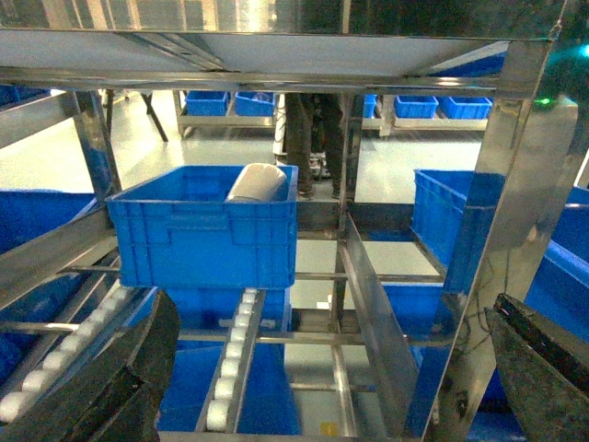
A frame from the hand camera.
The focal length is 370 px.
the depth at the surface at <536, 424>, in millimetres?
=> roughly 84 mm
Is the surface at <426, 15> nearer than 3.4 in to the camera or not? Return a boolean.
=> false
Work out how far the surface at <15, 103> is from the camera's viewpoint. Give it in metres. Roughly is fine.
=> roughly 0.76 m
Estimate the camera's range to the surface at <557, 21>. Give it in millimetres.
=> roughly 164 mm
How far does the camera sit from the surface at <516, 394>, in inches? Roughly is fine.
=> roughly 4 in
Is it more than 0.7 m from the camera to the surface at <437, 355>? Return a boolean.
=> false
